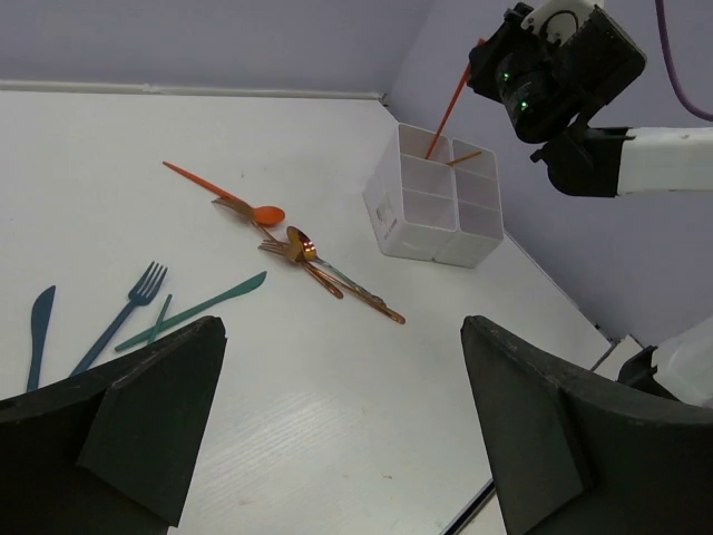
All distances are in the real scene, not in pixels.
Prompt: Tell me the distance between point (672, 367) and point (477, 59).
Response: Close to 40.9 cm.

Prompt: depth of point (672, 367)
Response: Point (672, 367) sits about 46.5 cm away.

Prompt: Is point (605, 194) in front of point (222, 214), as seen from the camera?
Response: yes

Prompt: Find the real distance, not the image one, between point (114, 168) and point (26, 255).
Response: Looks like 16.0 cm.

